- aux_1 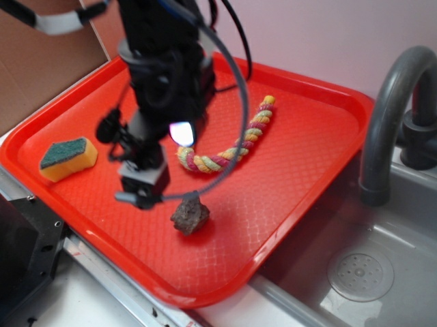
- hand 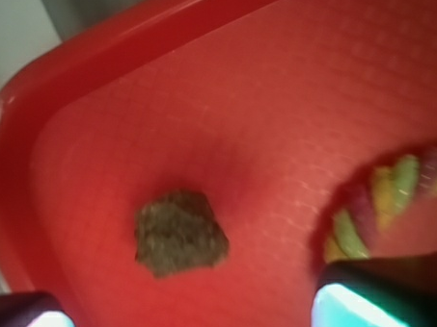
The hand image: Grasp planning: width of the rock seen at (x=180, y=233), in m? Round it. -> Around 0.03 meters.
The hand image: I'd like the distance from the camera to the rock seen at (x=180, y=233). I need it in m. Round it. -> Around 0.11 meters.
